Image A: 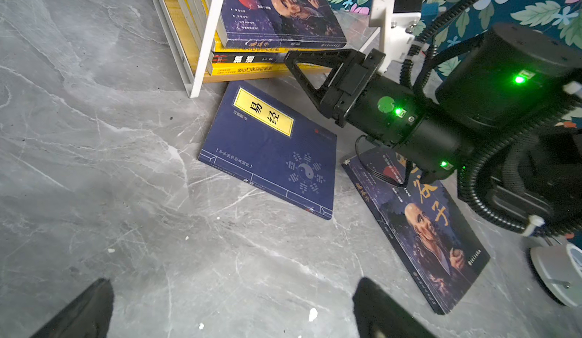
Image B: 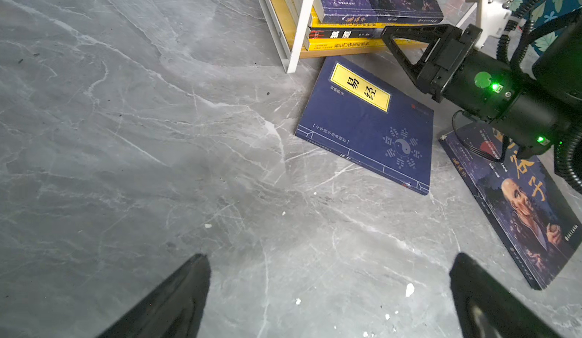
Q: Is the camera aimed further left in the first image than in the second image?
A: No.
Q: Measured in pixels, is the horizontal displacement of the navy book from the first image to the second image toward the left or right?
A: Right.
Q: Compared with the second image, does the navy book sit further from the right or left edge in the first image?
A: Right.
